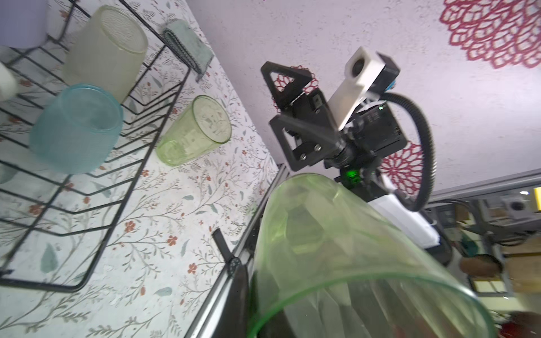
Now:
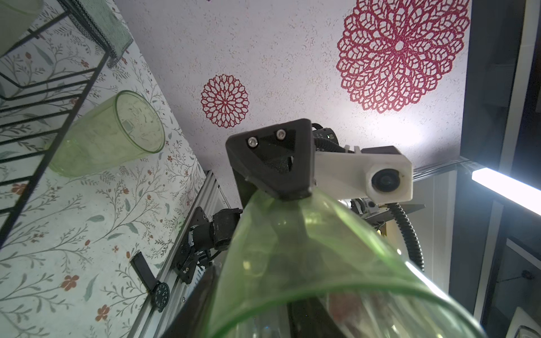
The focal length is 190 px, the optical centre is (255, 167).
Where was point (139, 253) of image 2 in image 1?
[218, 229]
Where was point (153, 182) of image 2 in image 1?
[230, 172]
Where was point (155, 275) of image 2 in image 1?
[231, 250]
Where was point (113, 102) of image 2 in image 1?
[191, 105]
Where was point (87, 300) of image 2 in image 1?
[182, 255]
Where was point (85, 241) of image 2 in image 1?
[181, 213]
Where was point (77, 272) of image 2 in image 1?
[176, 234]
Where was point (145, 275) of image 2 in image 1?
[223, 248]
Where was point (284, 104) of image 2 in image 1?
hidden
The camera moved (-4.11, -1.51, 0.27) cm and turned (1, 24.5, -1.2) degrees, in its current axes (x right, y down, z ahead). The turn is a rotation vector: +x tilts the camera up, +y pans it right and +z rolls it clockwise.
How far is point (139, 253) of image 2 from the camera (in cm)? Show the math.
Same point in image 1: (218, 229)
Lens distortion: small, but non-square pixels can throw off triangulation
Estimated depth: about 34.5 cm
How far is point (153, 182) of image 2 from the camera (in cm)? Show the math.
Same point in image 1: (230, 172)
Lens distortion: small
Corrected for the turn = (230, 172) rotated by (-1, -24.5, 1.2) degrees = (136, 175)
Parallax in x = 136 - 153 = -17 px
Pixels from centre = 136 - 255 = -119 px
Depth = (focal length * move right - pixels from centre * move ahead) / parallax = (190 * (-4.11) - (-119) * 0.27) / (-17) = (-780.9 - (-32.13)) / (-17) = -748.77 / (-17) = 44.0 cm
